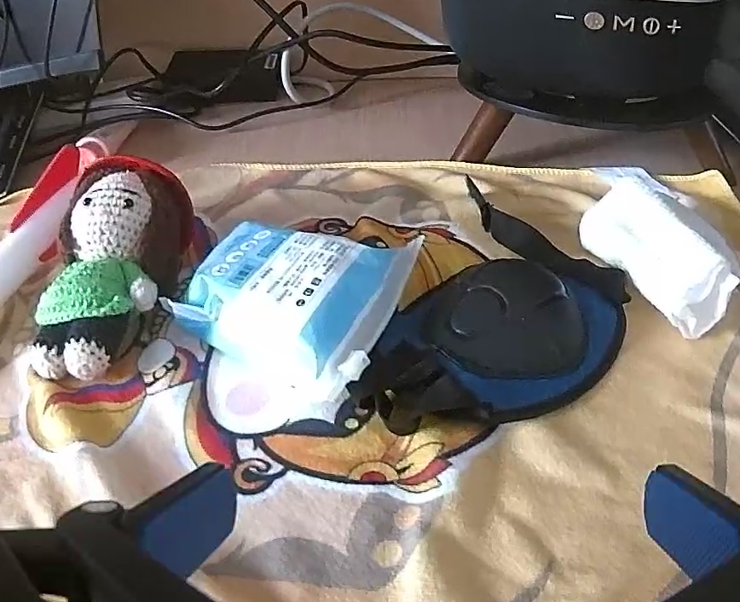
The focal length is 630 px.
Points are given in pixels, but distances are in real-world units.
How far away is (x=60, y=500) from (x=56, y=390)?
0.07 meters

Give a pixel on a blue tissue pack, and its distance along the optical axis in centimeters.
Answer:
(301, 301), 26.7 centimeters

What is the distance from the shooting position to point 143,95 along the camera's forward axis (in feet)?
1.86

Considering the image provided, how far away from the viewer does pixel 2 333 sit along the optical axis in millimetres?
336

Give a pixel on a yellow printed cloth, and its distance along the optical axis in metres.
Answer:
(736, 429), 0.245 metres

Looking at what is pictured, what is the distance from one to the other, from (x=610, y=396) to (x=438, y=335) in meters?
0.08

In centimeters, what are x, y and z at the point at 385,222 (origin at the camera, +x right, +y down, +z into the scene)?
(1.0, -4.8, 39.6)

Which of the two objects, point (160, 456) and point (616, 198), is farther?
point (616, 198)

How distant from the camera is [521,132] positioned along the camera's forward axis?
0.49 meters

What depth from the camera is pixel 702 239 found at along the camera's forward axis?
290 mm

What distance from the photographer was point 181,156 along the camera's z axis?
1.665 feet

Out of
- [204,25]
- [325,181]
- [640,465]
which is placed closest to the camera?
[640,465]

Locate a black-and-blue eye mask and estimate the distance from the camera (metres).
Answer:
[514,335], 0.272 metres

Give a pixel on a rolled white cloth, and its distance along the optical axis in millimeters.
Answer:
(659, 258), 300 millimeters

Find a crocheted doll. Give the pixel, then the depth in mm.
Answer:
(105, 275), 308 mm

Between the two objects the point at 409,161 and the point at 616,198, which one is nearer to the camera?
the point at 616,198

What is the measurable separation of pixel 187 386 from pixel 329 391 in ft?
0.26

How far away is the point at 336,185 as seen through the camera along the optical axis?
1.440 ft

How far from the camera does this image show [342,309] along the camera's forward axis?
0.27m

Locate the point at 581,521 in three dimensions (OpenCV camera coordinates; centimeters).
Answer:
(7.9, 8.3, 22.1)

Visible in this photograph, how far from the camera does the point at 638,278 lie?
0.31 metres

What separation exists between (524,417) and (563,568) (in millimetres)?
70
